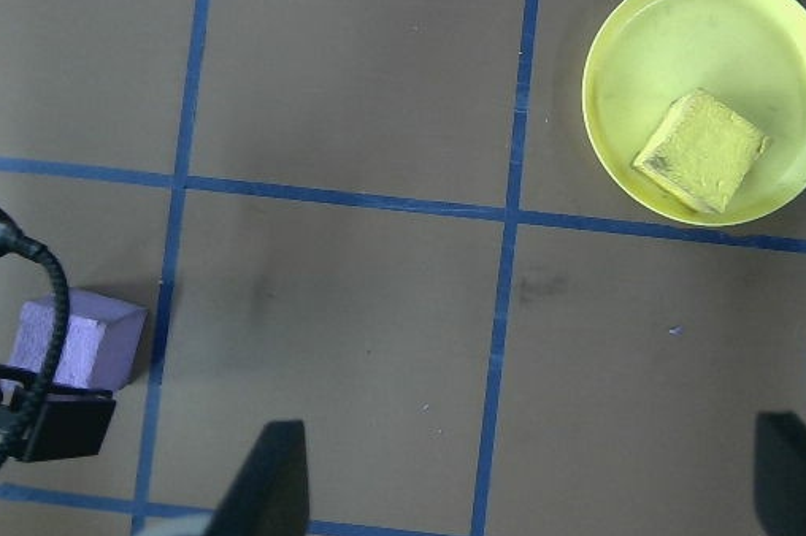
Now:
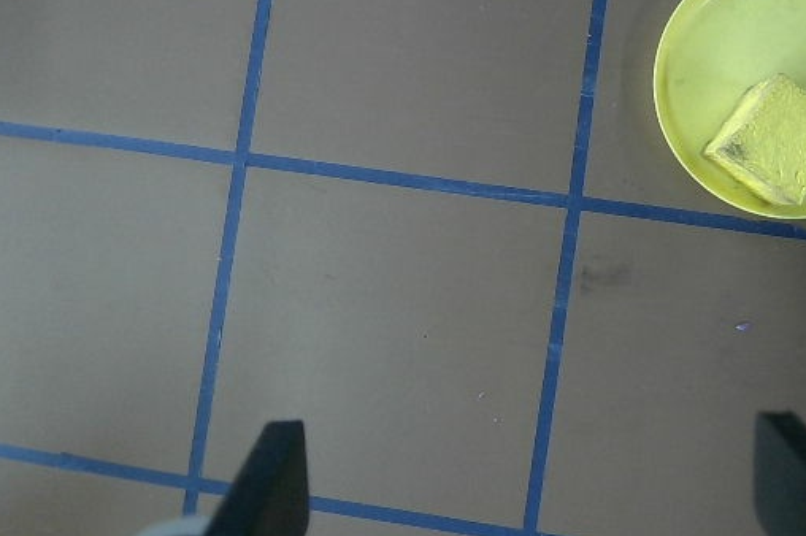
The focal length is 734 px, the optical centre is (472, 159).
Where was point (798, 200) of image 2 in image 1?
[720, 208]
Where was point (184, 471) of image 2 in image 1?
[130, 496]
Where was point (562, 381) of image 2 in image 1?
[503, 390]
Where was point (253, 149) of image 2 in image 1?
[191, 172]
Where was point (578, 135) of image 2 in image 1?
[512, 150]
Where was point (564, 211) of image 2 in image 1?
[501, 225]
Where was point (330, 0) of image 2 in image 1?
[266, 23]
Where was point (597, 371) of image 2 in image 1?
[537, 379]
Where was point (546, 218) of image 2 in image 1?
[484, 231]
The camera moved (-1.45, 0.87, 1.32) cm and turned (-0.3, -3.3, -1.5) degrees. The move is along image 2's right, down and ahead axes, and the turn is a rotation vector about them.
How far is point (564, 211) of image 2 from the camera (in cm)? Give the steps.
In image 1: (501, 225)
Lens distortion: small
Without the rotation = (501, 225) rotated by (0.3, 3.3, 1.5) degrees = (542, 223)
Parallax in x = 542 - 564 = -22 px
Pixels from centre = 542 - 472 = 70 px
Depth = (focal length * move right - pixels from centre * move ahead) / parallax = (734 * (-1.45) - 70 * 1.32) / (-22) = (-1064.3 - 92.4) / (-22) = -1156.7 / (-22) = 52.6 cm
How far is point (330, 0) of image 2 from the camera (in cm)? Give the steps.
In image 1: (266, 23)
Lens distortion: small
Without the rotation = (266, 23) rotated by (0.3, 3.3, 1.5) degrees = (314, 16)
Parallax in x = 314 - 330 = -16 px
Pixels from centre = 314 - 472 = -158 px
Depth = (focal length * move right - pixels from centre * move ahead) / parallax = (734 * (-1.45) - (-158) * 1.32) / (-16) = (-1064.3 - (-208.56)) / (-16) = -855.74 / (-16) = 53.5 cm
